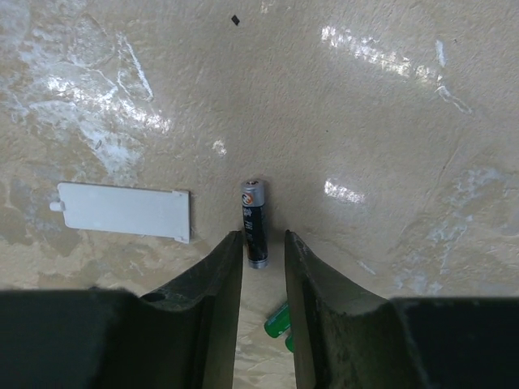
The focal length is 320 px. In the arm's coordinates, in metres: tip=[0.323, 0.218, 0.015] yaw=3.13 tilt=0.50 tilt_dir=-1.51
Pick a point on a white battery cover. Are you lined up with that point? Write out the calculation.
White battery cover: at (122, 211)
Where the gripper would land: (262, 237)
Error right in the image ≈ -0.067 m
Error up in the image ≈ 0.011 m
Image right, in the arm's axes = (cos(yaw), sin(yaw)) = (cos(3.13), sin(3.13)) = (-1.000, 0.012)
Image up, in the arm's axes = (-sin(yaw), cos(yaw)) = (-0.012, -1.000)
Move = error right * image right + error up * image up = -0.067 * (-1.000, 0.012) + 0.011 * (-0.012, -1.000) = (0.067, -0.012) m
New position = tip + move = (0.323, 0.218) + (0.067, -0.012) = (0.390, 0.206) m
Length of the move = sqrt(0.067^2 + (-0.012)^2) = 0.068 m
Lined up (within 0.02 m)? 0.068 >= 0.02, so no
